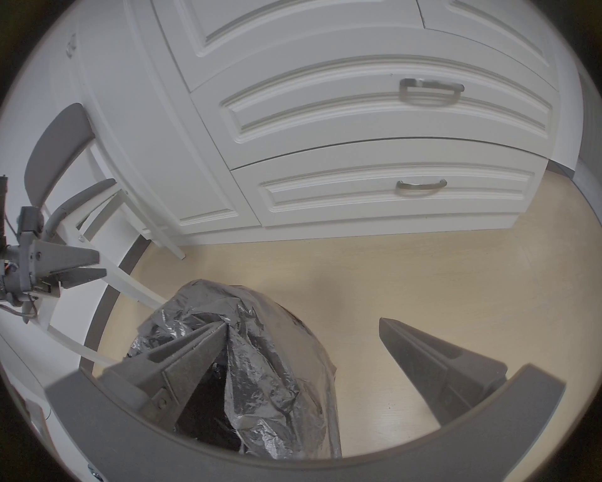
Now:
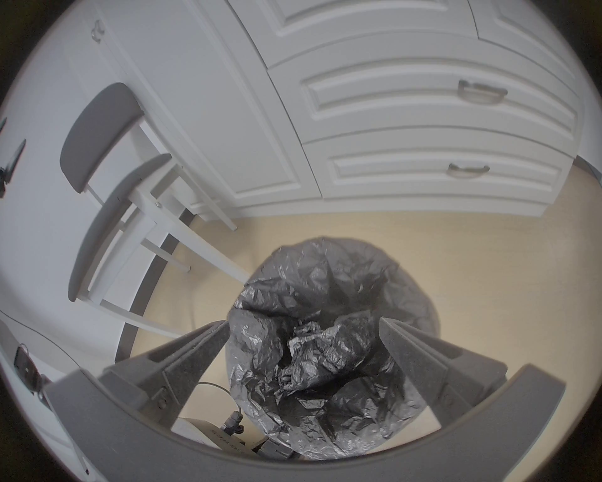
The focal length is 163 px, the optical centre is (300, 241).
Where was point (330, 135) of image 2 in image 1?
[257, 158]
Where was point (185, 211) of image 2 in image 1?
[140, 237]
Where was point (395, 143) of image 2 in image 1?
[329, 163]
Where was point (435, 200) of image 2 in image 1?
[385, 224]
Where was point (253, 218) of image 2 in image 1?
[201, 246]
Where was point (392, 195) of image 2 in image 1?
[335, 221]
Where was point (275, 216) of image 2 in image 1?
[222, 244]
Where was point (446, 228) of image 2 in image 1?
[400, 254]
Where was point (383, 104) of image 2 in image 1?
[309, 118]
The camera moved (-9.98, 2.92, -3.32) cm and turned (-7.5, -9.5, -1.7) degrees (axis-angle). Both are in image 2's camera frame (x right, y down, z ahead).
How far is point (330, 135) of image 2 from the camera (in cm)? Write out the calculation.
Same point in image 1: (257, 158)
Lens distortion: too large to triangulate
Depth by eye: about 32.1 cm
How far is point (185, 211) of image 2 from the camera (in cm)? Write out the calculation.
Same point in image 1: (140, 237)
Lens distortion: too large to triangulate
Depth by eye: about 98.7 cm
